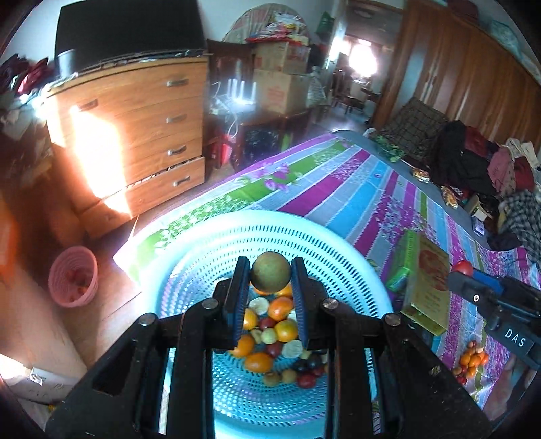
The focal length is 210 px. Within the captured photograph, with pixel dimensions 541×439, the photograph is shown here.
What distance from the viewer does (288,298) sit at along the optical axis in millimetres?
324

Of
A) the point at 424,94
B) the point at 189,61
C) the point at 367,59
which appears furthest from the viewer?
the point at 367,59

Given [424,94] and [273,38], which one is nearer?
[273,38]

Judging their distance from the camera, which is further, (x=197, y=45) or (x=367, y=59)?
(x=367, y=59)

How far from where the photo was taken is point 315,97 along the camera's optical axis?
5.512 ft

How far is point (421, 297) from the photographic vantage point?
0.279 m

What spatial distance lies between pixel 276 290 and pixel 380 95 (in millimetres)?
2293

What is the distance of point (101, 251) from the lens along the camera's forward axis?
2.617 ft

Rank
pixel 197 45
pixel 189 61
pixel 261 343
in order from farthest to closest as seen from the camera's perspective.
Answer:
1. pixel 197 45
2. pixel 189 61
3. pixel 261 343

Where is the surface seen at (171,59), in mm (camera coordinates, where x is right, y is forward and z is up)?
(-412, 635, 668)

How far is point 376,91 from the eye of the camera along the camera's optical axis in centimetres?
344.5

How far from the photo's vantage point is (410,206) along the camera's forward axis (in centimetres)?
71.7

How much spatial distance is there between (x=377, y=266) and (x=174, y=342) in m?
0.516

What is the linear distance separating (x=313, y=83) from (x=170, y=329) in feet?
6.638

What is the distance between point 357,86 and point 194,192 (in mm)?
4678

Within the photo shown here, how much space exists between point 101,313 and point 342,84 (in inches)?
208.73

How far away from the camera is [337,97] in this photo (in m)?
4.051

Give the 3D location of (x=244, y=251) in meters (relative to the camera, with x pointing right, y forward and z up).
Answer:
(-0.040, 0.368, -0.066)

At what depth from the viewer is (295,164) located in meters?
0.699

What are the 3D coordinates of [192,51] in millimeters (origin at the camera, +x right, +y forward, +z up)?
(-352, 704, 767)

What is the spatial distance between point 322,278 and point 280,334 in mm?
147

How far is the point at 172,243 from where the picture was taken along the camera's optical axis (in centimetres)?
25.8
